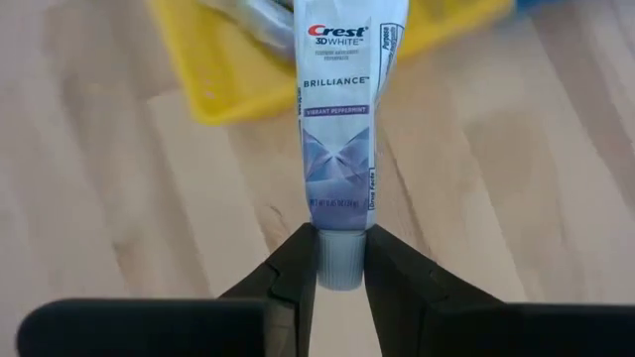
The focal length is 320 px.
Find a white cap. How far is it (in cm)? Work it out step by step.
Pixel: (342, 243)
Edges: (341, 290), (342, 231)
Apparent span = √((342 - 341)² + (290 - 231)²) = 59 px
Physical span ≈ 1.8 cm
Depth = focal length · physical span / apparent span = 320 · 1.8 / 59 = 9.8 cm
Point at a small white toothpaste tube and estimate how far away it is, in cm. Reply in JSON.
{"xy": [349, 30], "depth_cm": 8.3}
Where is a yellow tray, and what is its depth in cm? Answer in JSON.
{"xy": [239, 83], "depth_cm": 20.0}
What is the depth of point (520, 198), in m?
0.197
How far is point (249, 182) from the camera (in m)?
0.200
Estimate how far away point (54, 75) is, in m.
0.206
